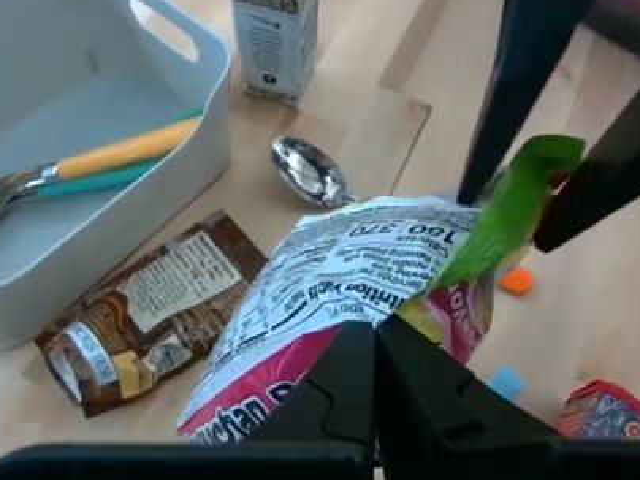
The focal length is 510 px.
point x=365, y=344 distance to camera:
9 centimetres.
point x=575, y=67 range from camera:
38 centimetres.
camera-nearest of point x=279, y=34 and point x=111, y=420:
Point x=111, y=420.
